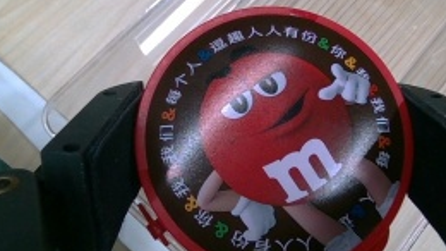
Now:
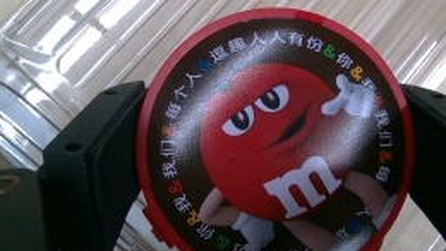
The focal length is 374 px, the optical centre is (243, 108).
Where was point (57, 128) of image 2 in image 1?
hidden
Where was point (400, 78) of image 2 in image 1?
hidden
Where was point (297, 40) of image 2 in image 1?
moved
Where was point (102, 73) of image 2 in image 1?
hidden
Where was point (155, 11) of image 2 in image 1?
hidden
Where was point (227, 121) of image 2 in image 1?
moved
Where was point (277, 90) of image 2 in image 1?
moved
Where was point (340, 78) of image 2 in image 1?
moved
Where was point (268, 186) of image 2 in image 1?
moved
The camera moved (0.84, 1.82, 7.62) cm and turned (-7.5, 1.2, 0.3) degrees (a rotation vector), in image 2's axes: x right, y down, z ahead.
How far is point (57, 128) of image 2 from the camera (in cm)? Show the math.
Match in image 1: hidden, so can't triangulate
Estimated depth ~ 15.9 cm
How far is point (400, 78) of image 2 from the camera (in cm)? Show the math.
Match in image 1: hidden, so can't triangulate
Estimated depth ~ 17.7 cm
